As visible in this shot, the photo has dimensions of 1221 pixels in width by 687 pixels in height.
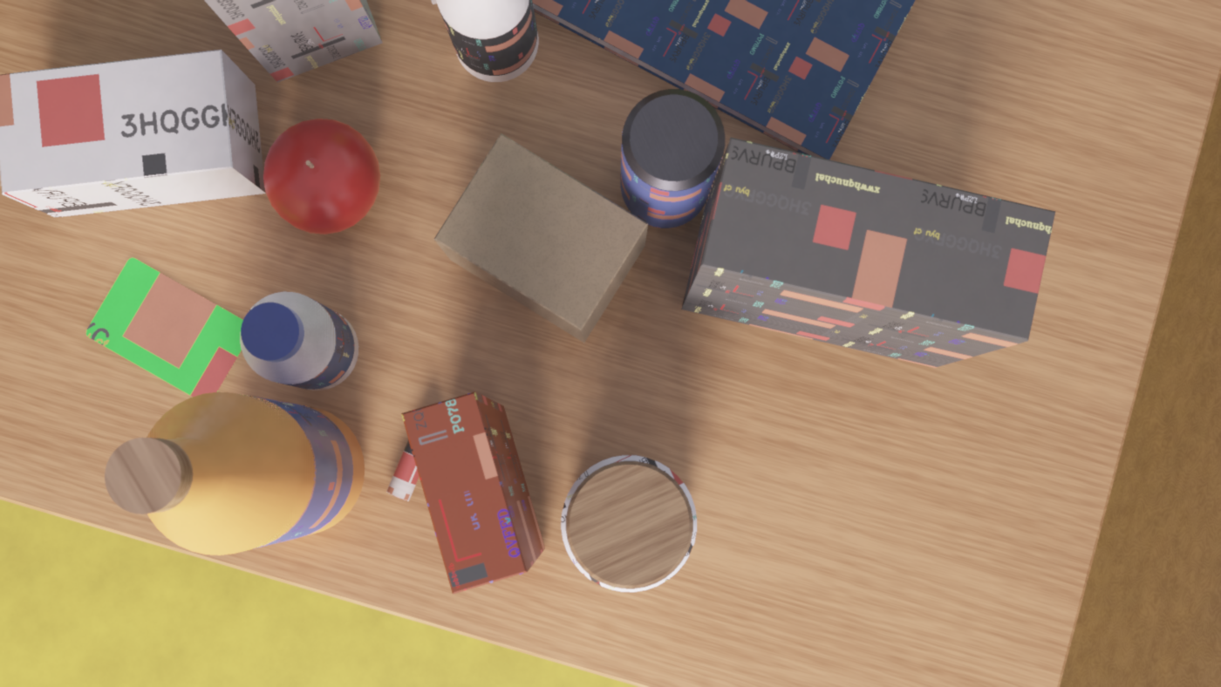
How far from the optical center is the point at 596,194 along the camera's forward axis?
0.819 metres

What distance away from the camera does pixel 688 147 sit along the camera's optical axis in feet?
2.540

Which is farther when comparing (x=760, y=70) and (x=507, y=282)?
(x=760, y=70)

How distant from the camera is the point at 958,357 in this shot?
820mm

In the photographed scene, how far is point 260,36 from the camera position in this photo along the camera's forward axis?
826mm

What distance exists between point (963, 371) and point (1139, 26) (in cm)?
23.5

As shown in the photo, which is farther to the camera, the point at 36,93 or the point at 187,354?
the point at 187,354

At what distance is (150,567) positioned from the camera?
1.630 meters

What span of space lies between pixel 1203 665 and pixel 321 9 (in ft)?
2.308

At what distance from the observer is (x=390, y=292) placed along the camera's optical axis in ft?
2.964

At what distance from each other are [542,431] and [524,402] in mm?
20

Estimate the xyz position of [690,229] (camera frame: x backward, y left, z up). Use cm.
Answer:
(-90.6, -4.8, 6.8)

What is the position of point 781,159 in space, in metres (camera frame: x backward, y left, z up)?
(-0.703, -0.079, 0.085)

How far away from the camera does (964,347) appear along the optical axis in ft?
2.537

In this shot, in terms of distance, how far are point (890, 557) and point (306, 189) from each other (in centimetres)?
39.7

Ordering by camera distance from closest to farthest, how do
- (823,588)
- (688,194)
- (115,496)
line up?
(115,496) < (688,194) < (823,588)

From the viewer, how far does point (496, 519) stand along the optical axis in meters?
0.705
